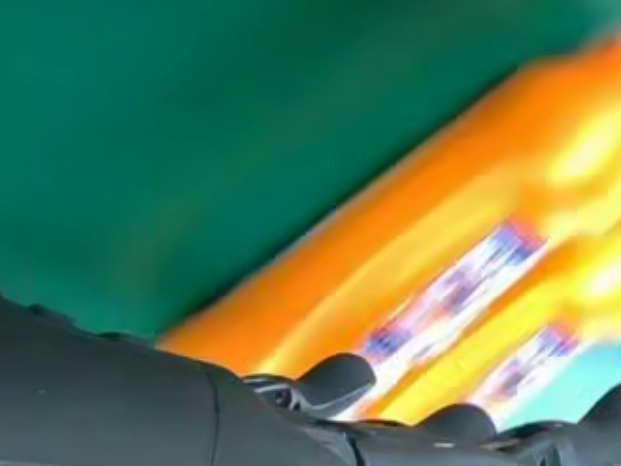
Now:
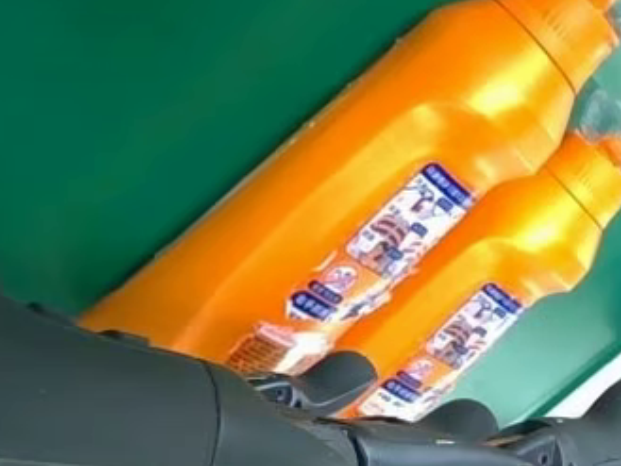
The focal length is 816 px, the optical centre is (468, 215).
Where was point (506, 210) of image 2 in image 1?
[574, 260]
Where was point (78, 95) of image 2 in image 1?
[184, 137]
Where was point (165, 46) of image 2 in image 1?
[267, 95]
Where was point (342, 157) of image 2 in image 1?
[424, 207]
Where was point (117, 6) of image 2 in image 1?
[228, 60]
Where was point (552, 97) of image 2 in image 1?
out of view
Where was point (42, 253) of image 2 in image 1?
[137, 275]
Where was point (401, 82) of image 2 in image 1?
[485, 138]
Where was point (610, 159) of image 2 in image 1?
out of view
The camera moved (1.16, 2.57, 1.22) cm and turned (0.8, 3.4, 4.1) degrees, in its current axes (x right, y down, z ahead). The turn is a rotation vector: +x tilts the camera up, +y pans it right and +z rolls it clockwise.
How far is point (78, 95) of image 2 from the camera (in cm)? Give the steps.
In image 1: (184, 137)
Lens distortion: small
Without the rotation = (184, 137) rotated by (-0.8, -3.4, -4.1) degrees = (124, 170)
Shift in y = 170 - 95 = 75 px
Pixels from centre = 170 - 215 = -45 px
Depth = (focal length · move down - pixels from centre · move ahead) / shift = (816 · 2.57 - (-45) · 1.22) / 75 = (2097.12 - (-54.9)) / 75 = 2152.02 / 75 = 28.7 cm
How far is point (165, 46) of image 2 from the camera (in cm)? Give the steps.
In image 1: (267, 95)
Lens distortion: small
Without the rotation = (267, 95) rotated by (-0.8, -3.4, -4.1) degrees = (207, 121)
Shift in y = 121 - 46 = 75 px
Pixels from centre = 121 - 215 = -94 px
Depth = (focal length · move down - pixels from centre · move ahead) / shift = (816 · 2.57 - (-94) · 1.22) / 75 = (2097.12 - (-114.68)) / 75 = 2211.8 / 75 = 29.5 cm
